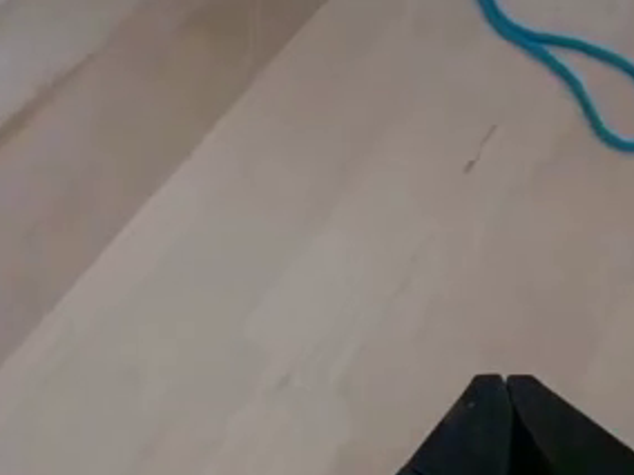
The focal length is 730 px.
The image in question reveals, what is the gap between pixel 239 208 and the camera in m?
0.231

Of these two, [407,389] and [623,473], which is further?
[407,389]

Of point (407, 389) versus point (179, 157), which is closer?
point (407, 389)

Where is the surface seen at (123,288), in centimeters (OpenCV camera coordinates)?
(-5.6, 1.6, 22.2)

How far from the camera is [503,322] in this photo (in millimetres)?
216

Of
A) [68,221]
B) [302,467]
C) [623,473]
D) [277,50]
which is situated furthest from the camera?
[277,50]

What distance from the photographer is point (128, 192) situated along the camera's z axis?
9.18 inches

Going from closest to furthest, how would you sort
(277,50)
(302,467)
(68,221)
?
(302,467), (68,221), (277,50)

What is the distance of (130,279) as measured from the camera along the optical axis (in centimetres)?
22.3

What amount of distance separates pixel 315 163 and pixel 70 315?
0.283 ft

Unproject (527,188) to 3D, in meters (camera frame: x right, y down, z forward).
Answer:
(0.069, -0.016, 0.232)

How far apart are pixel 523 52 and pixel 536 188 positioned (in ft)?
0.171

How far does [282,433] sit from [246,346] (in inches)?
1.09

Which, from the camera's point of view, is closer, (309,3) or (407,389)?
(407,389)

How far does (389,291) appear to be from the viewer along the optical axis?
0.724 feet

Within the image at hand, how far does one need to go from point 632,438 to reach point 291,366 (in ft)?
0.343

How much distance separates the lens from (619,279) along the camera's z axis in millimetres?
220

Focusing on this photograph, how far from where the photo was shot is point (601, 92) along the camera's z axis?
24.5 centimetres

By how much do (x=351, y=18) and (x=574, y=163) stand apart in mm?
91

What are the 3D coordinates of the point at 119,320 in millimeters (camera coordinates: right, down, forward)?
(-57, 24, 219)

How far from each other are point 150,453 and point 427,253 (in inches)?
3.92

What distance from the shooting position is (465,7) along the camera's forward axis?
0.257m

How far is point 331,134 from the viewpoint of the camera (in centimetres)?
23.9
